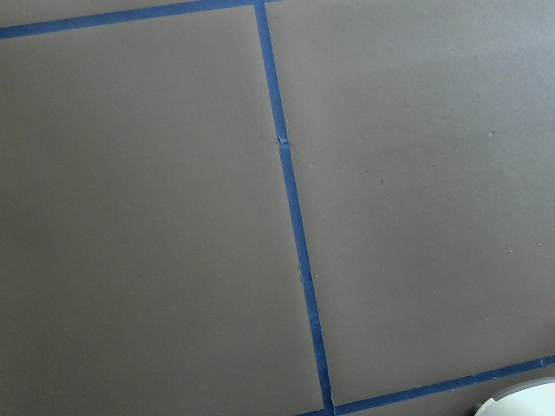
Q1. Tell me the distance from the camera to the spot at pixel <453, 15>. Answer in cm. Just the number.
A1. 38.8

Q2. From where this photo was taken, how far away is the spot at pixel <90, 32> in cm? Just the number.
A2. 35.8

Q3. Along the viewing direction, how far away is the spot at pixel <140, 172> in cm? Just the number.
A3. 36.2

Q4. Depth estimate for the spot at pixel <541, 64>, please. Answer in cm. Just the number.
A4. 39.6

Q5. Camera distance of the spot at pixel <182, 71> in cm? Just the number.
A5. 36.6

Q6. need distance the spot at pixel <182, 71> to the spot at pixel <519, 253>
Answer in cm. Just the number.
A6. 36.4

